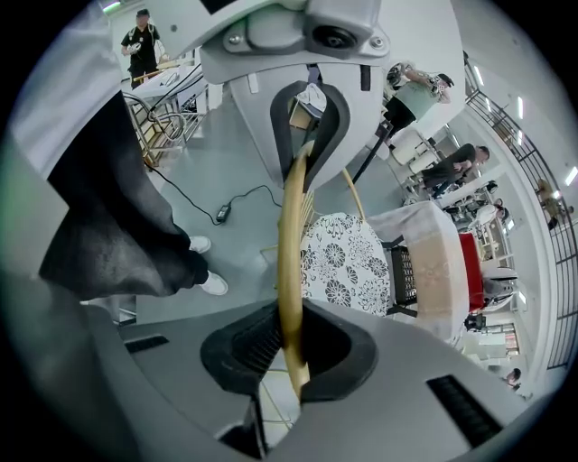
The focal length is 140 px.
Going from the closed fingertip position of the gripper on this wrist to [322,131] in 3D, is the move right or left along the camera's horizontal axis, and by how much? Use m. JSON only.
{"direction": "right", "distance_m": 0.032}

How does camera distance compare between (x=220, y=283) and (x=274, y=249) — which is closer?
(x=220, y=283)

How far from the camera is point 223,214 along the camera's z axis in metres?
0.771

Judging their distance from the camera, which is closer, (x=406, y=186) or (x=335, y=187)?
(x=335, y=187)

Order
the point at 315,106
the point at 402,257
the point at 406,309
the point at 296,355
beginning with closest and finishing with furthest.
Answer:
the point at 296,355, the point at 406,309, the point at 402,257, the point at 315,106

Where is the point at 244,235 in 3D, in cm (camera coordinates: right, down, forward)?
(-28.8, 2.3, 79.3)

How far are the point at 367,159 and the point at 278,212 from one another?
2.922ft

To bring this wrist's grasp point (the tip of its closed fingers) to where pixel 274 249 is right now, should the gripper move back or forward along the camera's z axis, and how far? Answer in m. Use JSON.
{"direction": "forward", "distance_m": 0.716}

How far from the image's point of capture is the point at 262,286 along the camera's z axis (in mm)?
730

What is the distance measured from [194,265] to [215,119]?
4.837ft

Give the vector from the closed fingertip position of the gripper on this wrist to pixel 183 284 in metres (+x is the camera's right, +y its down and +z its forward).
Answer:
(-0.409, 0.153, 0.315)

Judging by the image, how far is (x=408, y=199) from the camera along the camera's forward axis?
5.181 feet

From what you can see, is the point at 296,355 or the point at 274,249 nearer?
the point at 296,355

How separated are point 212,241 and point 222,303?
1.155 ft

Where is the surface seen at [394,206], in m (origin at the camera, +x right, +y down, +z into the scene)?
(1.352, -0.333, 1.540)

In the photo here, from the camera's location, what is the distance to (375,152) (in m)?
0.917

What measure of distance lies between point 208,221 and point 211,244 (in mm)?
145

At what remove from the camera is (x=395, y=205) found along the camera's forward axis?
1.556 meters

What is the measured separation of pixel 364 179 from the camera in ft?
4.882

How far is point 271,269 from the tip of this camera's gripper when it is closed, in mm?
703

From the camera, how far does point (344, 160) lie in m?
0.095

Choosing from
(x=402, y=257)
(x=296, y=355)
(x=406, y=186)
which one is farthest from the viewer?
(x=406, y=186)

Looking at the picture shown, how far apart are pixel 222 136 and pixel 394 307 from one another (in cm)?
181.5

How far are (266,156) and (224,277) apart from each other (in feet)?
2.441

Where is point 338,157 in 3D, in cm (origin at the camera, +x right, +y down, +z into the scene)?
(3.5, -5.7, 9.4)

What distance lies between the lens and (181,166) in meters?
0.802

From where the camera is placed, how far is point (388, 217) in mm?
661
